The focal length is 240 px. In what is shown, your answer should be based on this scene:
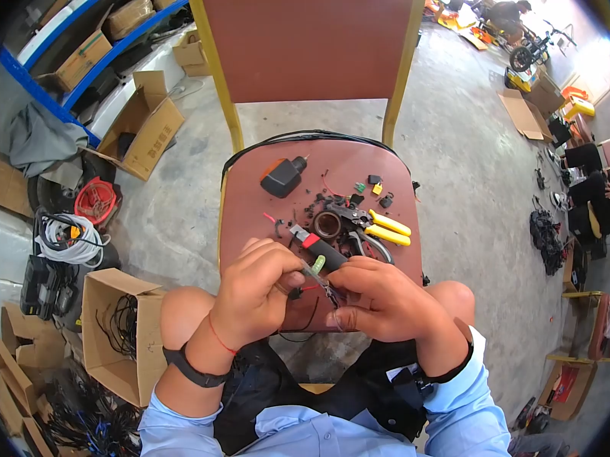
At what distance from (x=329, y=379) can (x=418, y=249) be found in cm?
62.2

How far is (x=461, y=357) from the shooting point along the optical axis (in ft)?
0.700

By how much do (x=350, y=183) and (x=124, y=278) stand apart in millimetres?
773

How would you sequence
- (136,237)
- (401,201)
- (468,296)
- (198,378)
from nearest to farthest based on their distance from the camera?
(198,378) < (468,296) < (401,201) < (136,237)

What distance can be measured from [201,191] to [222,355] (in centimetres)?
84.0

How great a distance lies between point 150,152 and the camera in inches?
34.54

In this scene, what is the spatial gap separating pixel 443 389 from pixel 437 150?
1055 millimetres

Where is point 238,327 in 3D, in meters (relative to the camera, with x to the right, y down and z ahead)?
(-0.062, 0.093, 0.201)

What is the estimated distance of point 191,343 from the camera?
23.2 cm

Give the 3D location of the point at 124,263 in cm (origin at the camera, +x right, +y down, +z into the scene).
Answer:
(-85.0, 16.2, 85.5)

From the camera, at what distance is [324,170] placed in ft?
1.452

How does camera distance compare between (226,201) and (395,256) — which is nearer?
(395,256)

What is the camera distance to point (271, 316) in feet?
0.684

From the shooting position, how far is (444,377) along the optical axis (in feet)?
0.701

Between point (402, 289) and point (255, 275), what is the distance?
0.142 metres

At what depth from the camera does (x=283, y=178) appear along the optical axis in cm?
39.1

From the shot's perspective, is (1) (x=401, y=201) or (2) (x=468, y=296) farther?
(1) (x=401, y=201)

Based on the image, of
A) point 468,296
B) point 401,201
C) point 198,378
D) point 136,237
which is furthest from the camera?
point 136,237

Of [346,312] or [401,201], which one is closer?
[346,312]

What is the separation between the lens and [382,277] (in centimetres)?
22.0

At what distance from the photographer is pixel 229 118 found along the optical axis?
455 mm

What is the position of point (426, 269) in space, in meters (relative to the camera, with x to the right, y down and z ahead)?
(0.477, 0.160, 0.824)

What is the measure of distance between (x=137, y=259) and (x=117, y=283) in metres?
0.338
